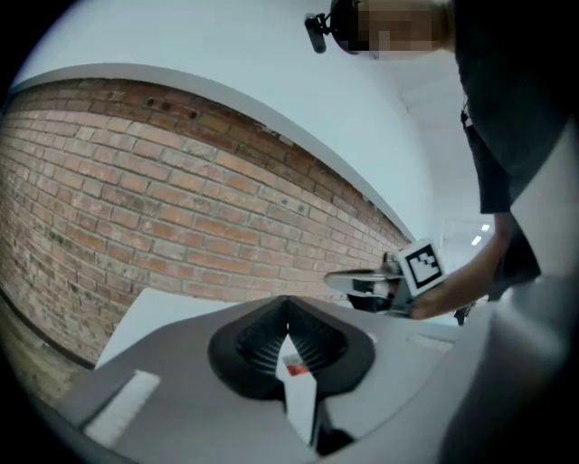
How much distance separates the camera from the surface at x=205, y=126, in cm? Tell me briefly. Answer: The surface at x=205, y=126 sits about 36.0 centimeters away.
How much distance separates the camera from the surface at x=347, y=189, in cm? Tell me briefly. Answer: The surface at x=347, y=189 sits about 71.4 centimeters away.
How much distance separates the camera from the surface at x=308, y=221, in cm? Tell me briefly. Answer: The surface at x=308, y=221 sits about 61.1 centimeters away.
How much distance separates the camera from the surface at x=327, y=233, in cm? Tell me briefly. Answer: The surface at x=327, y=233 sits about 67.5 centimeters away.
